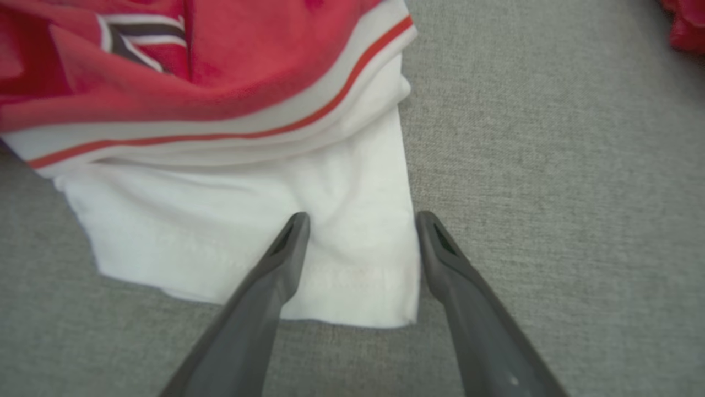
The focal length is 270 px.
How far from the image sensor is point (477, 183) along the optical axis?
10.4 cm

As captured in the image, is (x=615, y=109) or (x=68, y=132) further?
(x=615, y=109)

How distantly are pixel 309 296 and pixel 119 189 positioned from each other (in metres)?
0.079

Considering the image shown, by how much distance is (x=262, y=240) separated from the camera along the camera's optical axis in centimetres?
9.6

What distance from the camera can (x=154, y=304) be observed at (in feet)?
0.288

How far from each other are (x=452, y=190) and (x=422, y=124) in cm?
3.0

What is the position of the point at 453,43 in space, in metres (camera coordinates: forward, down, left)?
(0.129, -0.074, -0.049)

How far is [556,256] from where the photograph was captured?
0.313 ft

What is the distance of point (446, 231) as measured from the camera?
0.091 m

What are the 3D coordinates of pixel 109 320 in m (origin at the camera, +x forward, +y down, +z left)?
(0.086, 0.041, 0.079)

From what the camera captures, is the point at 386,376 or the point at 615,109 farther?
the point at 615,109

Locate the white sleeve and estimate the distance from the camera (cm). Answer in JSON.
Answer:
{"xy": [248, 220], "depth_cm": 9.8}

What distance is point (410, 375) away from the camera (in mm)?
83

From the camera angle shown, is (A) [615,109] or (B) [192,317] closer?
(B) [192,317]

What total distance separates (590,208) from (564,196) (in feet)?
0.036

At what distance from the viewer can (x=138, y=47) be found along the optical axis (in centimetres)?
8.1

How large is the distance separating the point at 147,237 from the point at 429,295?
0.099m

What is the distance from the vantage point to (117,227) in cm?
9.4
